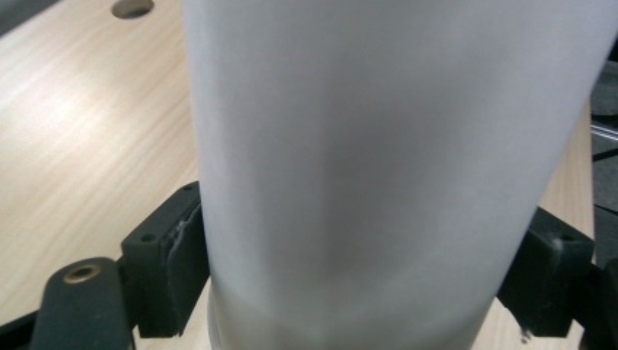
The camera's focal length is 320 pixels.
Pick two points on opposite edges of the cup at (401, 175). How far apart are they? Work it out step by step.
Actual span ~ 6.4 cm
Edges: (200, 175), (550, 175)
Span in pixels = 550 - 200 = 350 px
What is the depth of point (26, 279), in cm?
21.8
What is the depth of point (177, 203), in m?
0.08
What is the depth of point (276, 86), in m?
0.04
